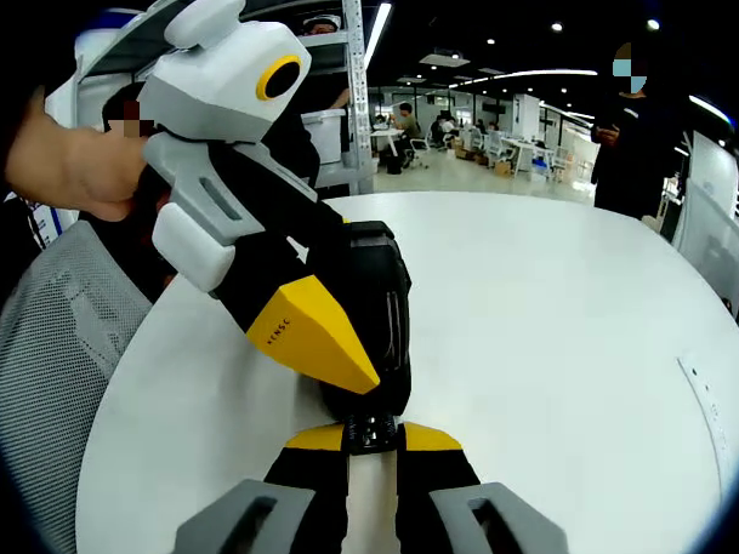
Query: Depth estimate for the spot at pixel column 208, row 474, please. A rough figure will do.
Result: 0.09 m
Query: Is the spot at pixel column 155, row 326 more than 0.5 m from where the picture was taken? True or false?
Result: false
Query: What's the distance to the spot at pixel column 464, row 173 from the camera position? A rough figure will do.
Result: 3.86 m
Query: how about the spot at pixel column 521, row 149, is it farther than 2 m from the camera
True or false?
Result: true
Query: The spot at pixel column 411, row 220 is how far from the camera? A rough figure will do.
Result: 0.36 m
